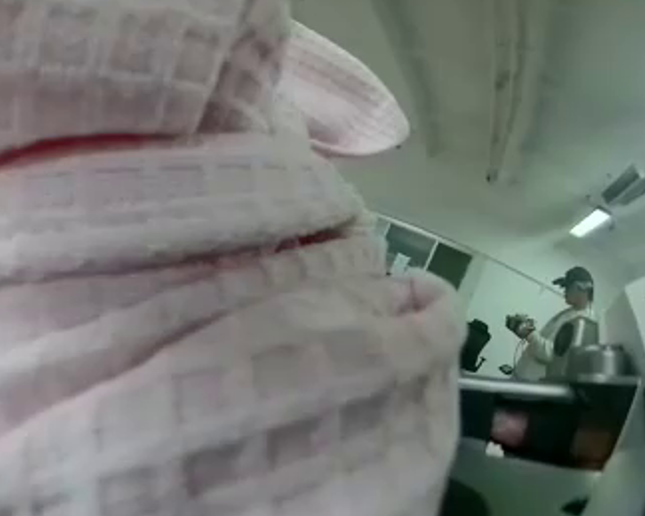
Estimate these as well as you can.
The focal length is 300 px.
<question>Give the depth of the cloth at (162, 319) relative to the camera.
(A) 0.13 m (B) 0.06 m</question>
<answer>B</answer>
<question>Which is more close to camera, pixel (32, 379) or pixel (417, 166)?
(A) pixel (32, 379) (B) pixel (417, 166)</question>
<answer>A</answer>
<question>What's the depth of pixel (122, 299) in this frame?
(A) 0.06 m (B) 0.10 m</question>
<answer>A</answer>
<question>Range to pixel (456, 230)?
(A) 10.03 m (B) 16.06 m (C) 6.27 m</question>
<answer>C</answer>
